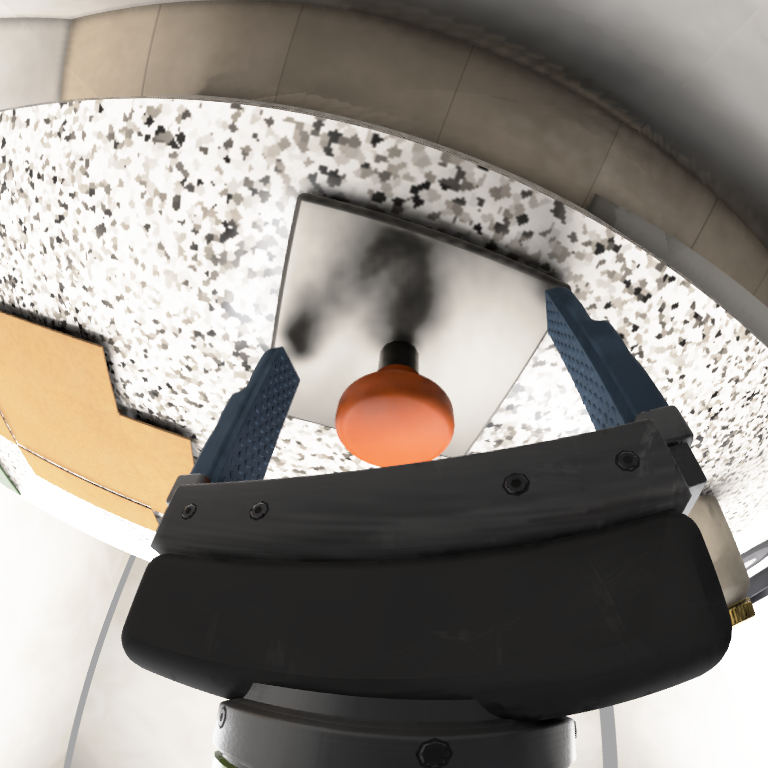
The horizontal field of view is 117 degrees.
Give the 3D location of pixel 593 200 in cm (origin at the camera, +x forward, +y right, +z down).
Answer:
(86.8, 59.7, -52.3)

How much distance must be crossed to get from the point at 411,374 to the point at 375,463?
0.134ft

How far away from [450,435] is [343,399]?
1.59 inches

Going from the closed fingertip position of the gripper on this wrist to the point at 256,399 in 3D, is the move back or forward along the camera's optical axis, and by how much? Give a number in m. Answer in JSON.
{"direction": "back", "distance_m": 0.021}

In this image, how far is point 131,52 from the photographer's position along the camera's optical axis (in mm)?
619

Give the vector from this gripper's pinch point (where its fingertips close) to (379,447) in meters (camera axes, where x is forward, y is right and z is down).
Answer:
(-0.014, -0.014, 0.043)

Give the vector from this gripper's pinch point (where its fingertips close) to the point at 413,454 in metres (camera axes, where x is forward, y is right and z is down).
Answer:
(-0.013, -0.001, 0.046)

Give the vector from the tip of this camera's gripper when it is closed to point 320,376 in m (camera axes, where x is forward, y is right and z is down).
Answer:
(0.030, -0.043, 0.016)

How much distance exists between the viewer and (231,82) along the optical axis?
0.728 metres

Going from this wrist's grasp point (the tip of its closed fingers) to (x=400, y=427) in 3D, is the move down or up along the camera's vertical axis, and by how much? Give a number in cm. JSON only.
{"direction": "down", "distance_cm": 3.5}

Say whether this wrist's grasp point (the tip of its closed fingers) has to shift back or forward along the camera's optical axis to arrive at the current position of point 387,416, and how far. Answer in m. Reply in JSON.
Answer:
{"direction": "back", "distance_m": 0.025}

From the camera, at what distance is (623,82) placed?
0.452m

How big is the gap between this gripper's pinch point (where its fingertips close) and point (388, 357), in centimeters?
1.4

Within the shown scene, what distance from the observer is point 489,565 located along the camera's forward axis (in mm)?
50

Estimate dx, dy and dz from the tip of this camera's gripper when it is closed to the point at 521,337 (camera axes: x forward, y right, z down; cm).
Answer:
(0.7, 5.0, -0.1)

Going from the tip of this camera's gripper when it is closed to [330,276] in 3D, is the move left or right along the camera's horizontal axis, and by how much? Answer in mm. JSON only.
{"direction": "left", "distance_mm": 34}

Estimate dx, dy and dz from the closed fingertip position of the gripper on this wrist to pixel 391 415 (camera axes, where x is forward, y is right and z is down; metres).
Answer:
(-0.025, -0.009, 0.030)

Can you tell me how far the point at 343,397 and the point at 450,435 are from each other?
0.133 feet

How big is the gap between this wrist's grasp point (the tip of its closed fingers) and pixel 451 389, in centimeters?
4.2

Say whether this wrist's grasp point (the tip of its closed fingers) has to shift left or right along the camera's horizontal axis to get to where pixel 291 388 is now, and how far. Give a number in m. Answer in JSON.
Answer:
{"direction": "left", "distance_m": 0.052}
